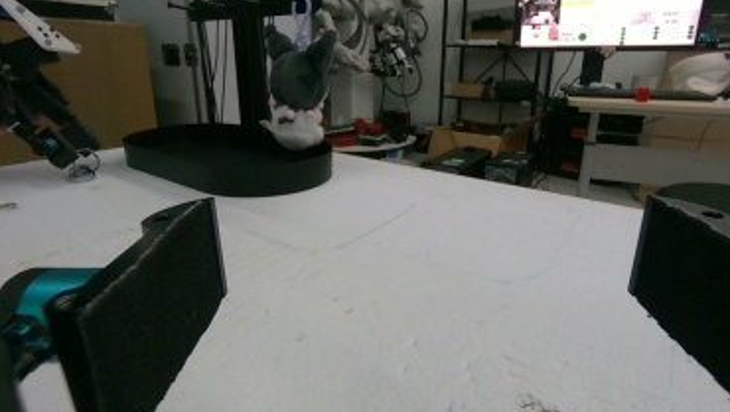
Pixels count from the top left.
From the viewpoint, the surface at (693, 87) is farther than the surface at (10, 8) by approximately 97 centimetres.
Of the surface at (245, 306) and the surface at (618, 68), the one farther from the camera is the surface at (618, 68).
From the viewpoint of this photo, the surface at (482, 4) is 307 centimetres away.
As far as I can tell, the surface at (381, 60) is 306 centimetres from the camera.
The range from the camera to the surface at (506, 357) is 20 centimetres.
Between the surface at (506, 357) and the surface at (381, 60), the distance is 308 centimetres.
